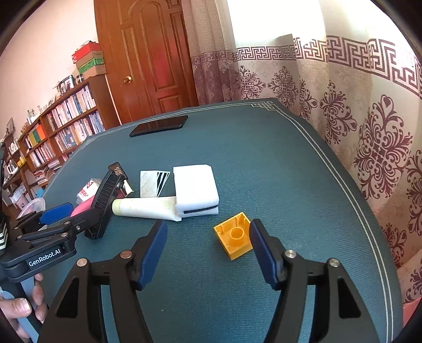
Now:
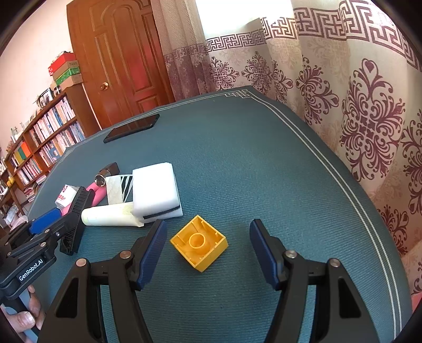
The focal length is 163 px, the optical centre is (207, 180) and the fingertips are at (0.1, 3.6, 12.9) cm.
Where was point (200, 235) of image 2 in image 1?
[240, 229]
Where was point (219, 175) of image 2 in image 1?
[251, 181]
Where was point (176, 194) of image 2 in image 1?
[216, 194]
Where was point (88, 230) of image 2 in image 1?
[117, 220]
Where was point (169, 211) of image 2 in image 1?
[207, 209]
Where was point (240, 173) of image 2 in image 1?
[269, 181]
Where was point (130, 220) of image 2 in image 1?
[167, 214]
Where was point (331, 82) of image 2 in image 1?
[352, 108]
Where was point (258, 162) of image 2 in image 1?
[284, 172]
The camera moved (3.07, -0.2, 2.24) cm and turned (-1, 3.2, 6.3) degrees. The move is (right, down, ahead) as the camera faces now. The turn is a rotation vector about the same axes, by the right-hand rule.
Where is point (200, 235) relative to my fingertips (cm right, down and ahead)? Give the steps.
Match in image 1: (240, 229)
Lens distortion: small
Without the rotation = (240, 229) rotated by (1, -3.2, -6.3) degrees = (235, 222)
Disparity in x = 235 - 200 = 35 px
Pixels from centre = 235 - 207 = 28 px
Depth = (focal length * move right - pixels from centre * move ahead) / disparity = (163 * 3.07 - 28 * 2.24) / 35 = (500.41 - 62.72) / 35 = 437.69 / 35 = 12.5 cm
Right of the camera ≈ -0.6 cm
Down from the camera ≈ 4.4 cm
Offset = (right, down, depth) - fingertips = (-0.6, 4.4, 12.5) - (0.1, 3.6, 12.9) = (-0.7, 0.8, -0.4) cm
Between the fingers? yes
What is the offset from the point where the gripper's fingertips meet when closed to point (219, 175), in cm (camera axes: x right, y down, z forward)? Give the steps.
Match in image 1: (251, 181)
Lens distortion: small
Without the rotation = (251, 181) rotated by (1, -3.2, -6.3) degrees = (241, 174)
Disparity in x = 241 - 219 = 22 px
Pixels from centre = 241 - 207 = 34 px
Depth = (focal length * move right - pixels from centre * move ahead) / disparity = (163 * 3.07 - 34 * 2.24) / 22 = (500.41 - 76.16) / 22 = 424.25 / 22 = 19.3 cm
Right of the camera = (x - centre x) * depth / focal length = (219 - 207) * 19.3 / 163 = 1.4 cm
Down from the camera = (y - centre y) * depth / focal length = (175 - 180) * 19.3 / 163 = -0.6 cm
Offset = (right, down, depth) - fingertips = (1.4, -0.6, 19.3) - (0.1, 3.6, 12.9) = (1.3, -4.2, 6.4) cm
Between the fingers? no
